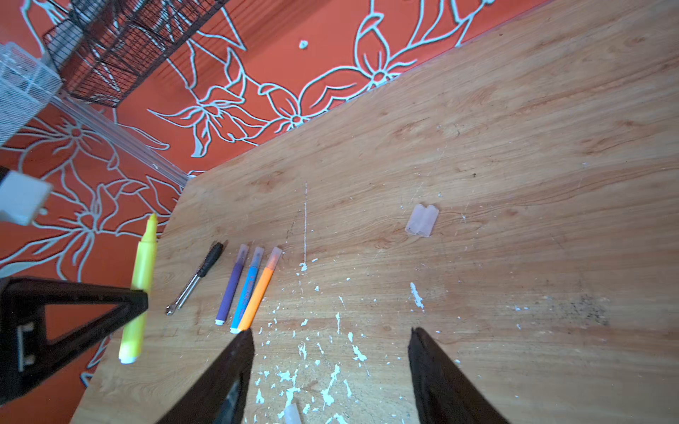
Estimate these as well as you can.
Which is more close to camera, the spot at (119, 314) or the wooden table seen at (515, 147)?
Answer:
The spot at (119, 314)
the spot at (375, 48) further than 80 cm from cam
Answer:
No
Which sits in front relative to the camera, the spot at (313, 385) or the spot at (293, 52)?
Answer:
The spot at (313, 385)
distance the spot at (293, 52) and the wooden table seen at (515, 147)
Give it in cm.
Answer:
44.7 cm
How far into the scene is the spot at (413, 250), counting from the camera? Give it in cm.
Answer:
29.8 cm
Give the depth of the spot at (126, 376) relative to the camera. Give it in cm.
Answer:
47.3 cm
